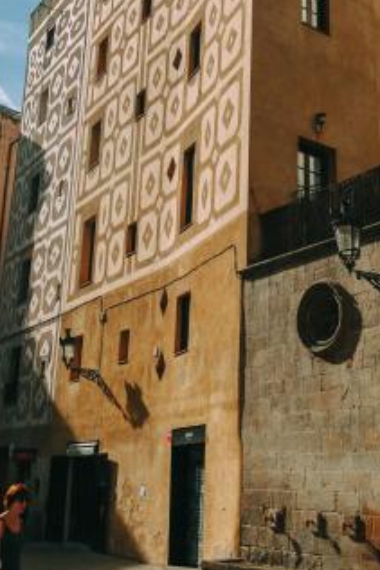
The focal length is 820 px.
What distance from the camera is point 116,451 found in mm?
18679

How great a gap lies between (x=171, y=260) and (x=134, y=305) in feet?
6.25

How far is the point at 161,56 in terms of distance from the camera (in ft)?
65.5

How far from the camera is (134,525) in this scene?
17423mm

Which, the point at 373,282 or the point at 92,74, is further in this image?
the point at 92,74

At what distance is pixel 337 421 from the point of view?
1199cm

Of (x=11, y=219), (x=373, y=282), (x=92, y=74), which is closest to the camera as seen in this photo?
(x=373, y=282)

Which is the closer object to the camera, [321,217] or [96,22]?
[321,217]

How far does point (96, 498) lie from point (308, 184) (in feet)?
29.4

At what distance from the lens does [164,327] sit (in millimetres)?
17271

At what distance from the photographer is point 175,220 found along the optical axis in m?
17.7

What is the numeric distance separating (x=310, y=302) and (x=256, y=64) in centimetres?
505

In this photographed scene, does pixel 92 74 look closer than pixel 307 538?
No

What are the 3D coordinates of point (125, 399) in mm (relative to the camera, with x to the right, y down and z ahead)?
(-1426, 2523, 18629)

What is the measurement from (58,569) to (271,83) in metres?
9.99

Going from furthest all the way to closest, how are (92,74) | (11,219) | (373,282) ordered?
(11,219), (92,74), (373,282)

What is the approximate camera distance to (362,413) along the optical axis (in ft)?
37.9

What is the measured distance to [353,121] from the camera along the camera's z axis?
16586 millimetres

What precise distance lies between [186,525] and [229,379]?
3384mm

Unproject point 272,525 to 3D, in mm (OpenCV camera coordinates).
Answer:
(1274, 3649, 12757)

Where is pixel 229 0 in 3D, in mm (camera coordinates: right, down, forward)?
(812, -5864, 16578)

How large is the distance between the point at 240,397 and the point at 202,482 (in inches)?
89.0

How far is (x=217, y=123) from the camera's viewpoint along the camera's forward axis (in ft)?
53.5
